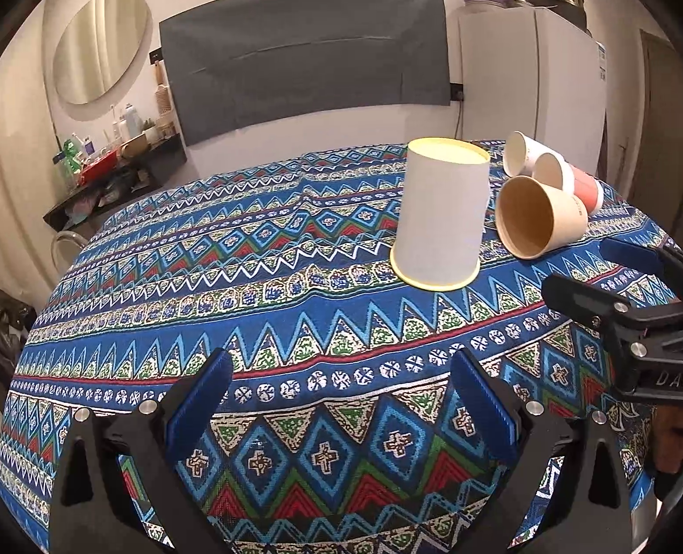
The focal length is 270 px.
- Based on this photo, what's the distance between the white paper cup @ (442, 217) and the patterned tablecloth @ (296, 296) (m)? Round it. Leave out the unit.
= 0.11
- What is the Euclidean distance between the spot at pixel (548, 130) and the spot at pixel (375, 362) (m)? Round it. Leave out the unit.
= 0.94
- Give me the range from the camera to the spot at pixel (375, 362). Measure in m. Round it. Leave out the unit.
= 0.15
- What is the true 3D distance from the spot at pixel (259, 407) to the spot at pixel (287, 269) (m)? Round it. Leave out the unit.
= 0.12
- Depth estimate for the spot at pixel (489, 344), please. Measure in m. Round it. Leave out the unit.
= 0.15
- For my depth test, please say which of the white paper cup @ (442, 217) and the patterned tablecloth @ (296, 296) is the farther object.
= patterned tablecloth
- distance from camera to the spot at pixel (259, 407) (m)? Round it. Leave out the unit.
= 0.13
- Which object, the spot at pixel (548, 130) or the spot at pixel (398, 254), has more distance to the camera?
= spot at pixel (548, 130)
